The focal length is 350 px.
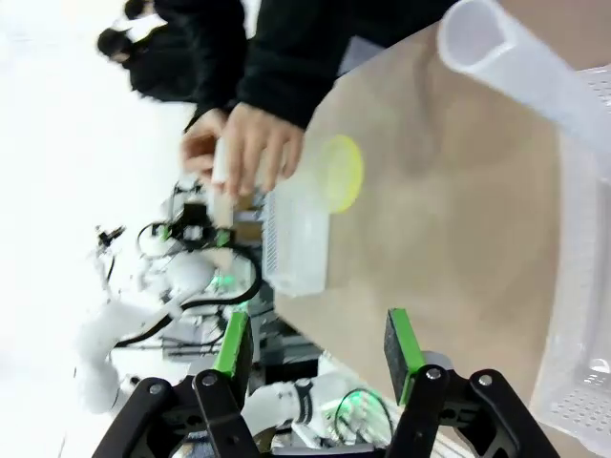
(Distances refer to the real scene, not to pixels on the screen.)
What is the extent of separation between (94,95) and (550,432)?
4.59 meters

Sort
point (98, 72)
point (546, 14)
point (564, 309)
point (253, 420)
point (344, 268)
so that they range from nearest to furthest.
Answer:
point (564, 309) < point (546, 14) < point (344, 268) < point (253, 420) < point (98, 72)

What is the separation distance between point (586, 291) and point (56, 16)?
16.768ft

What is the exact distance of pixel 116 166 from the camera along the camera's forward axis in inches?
143.56

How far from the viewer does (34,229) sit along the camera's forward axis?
10.694 feet

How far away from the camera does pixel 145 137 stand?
3.74 m

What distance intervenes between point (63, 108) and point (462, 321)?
14.747ft

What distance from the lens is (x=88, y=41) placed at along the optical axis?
125.34 inches

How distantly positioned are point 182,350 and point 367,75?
282.0 cm

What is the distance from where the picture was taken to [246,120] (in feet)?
1.27

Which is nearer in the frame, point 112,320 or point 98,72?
point 112,320

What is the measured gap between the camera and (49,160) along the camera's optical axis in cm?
325.5

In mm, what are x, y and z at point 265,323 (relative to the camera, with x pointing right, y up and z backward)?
(-281, -616, -2329)

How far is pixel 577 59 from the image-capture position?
0.24 m

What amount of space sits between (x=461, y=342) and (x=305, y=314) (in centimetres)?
47.2

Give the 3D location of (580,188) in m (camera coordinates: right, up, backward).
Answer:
(0.225, 0.038, -0.219)

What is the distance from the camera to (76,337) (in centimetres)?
63.3

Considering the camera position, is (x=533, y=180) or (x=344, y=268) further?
(x=344, y=268)

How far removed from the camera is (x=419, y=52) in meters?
0.46

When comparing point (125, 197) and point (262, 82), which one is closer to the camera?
point (262, 82)

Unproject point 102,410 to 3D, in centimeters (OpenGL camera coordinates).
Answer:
(-44.6, -38.5, -59.4)

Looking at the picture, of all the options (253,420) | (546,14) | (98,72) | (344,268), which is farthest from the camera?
(98,72)

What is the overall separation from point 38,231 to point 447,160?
4.45 metres
